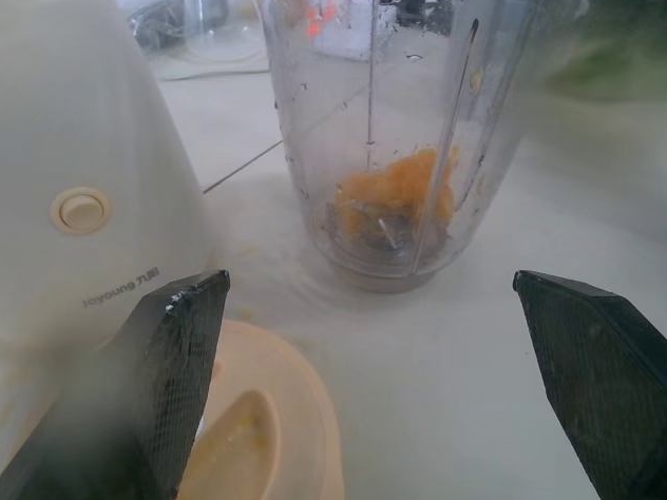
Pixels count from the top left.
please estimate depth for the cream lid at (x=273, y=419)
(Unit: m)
~0.16 m
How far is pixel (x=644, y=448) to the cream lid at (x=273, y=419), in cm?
~13 cm
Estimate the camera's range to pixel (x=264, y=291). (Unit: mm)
~239 mm
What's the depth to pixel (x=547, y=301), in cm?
~9 cm
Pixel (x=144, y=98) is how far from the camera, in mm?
~182 mm
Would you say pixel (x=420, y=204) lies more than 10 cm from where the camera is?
yep
